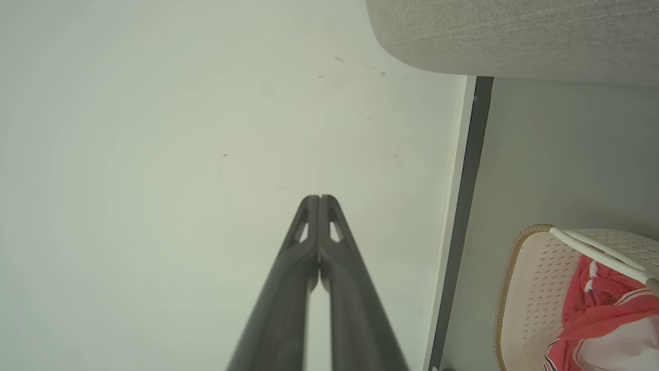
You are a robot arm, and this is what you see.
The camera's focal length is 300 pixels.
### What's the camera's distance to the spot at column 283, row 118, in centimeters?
Its depth is about 66.3 cm.

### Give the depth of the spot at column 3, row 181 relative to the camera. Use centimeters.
It's 59.8 cm away.

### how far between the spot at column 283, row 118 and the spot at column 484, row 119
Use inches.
Estimated: 19.9 in.

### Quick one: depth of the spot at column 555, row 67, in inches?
About 8.2 in from the camera.

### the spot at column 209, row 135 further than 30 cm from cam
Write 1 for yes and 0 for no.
1

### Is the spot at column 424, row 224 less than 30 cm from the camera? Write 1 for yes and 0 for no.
0

